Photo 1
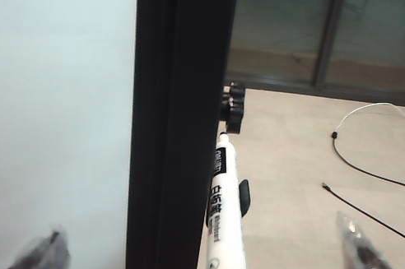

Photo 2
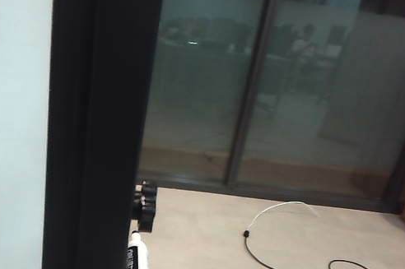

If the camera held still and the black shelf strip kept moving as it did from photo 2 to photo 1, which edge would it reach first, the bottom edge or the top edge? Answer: the top edge
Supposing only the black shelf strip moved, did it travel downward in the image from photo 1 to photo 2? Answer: yes
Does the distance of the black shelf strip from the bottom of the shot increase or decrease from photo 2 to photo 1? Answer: increase
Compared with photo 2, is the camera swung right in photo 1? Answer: no
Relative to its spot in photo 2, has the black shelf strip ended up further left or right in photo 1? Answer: right
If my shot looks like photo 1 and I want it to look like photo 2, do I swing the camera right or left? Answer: right
